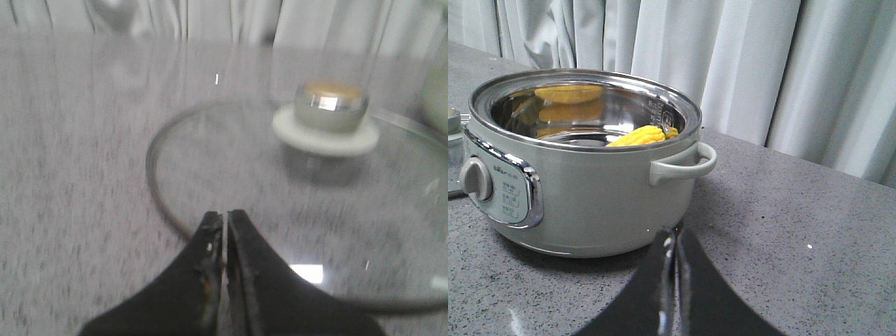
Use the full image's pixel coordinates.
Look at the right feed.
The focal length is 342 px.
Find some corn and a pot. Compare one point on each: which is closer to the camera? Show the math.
Corn: at (643, 135), depth ≈ 41.3 cm
Pot: at (581, 175), depth ≈ 28.5 cm
Depths: 28.5 < 41.3
Closer: pot
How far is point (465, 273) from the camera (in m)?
0.318
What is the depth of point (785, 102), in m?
0.630
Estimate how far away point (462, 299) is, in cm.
29.3
